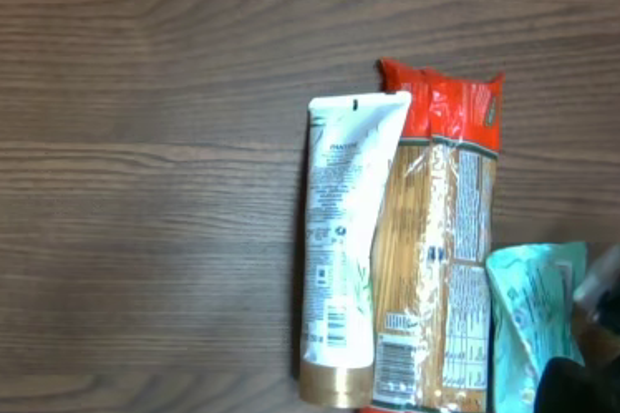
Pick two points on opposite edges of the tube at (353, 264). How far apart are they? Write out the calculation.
Physical size: about 20.8 cm
Opposite edges: (349, 407), (359, 96)
Size in pixels = sqrt((359 - 349)^2 + (407 - 96)^2) = 311 px
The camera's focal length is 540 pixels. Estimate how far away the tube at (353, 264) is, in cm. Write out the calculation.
Depth = focal length * physical size / size in pixels = 540 * 20.8 / 311 = 36.1 cm
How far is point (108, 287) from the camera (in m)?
0.377
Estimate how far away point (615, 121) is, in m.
0.426
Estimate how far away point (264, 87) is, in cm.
40.4
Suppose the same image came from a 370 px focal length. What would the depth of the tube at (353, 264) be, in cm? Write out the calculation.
Depth = focal length * physical size / size in pixels = 370 * 20.8 / 311 = 24.7 cm
